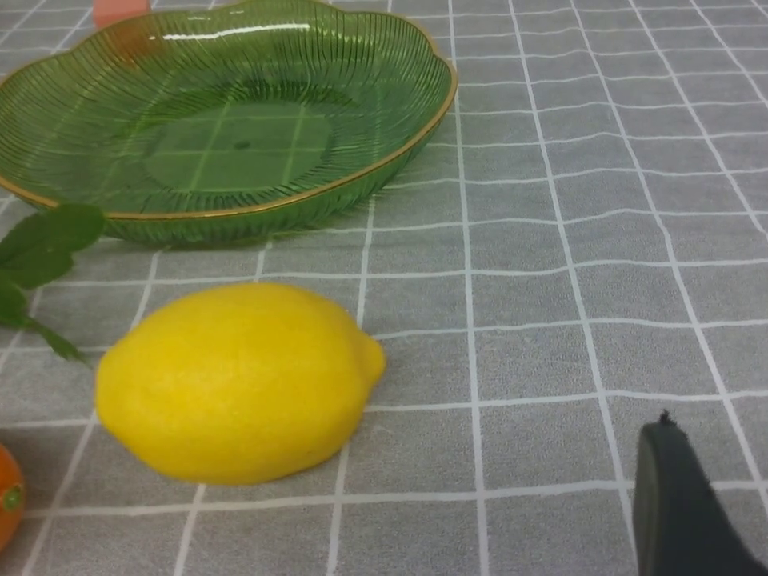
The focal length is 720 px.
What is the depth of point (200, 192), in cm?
38.3
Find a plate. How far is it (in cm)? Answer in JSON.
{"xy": [220, 121], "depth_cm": 43.9}
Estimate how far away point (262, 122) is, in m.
0.438
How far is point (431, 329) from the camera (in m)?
0.303
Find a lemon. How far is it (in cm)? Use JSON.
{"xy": [238, 378], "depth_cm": 21.6}
